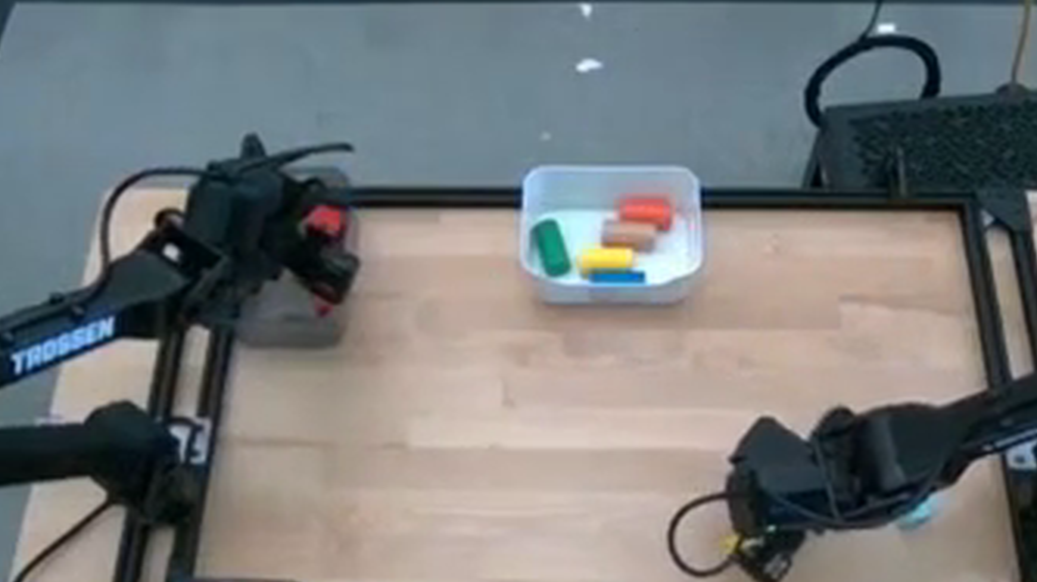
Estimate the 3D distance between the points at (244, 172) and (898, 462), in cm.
60.4
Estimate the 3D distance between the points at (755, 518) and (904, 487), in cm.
12.0
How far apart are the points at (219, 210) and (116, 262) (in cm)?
9.4
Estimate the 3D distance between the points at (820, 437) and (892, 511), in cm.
8.2
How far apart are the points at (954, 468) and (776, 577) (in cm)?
21.7
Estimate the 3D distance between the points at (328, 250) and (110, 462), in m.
0.279
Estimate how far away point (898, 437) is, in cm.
74.8
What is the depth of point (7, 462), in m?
0.777
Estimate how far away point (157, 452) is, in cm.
92.2
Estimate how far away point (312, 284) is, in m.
0.999
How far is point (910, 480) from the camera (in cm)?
73.4
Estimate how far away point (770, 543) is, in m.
0.894
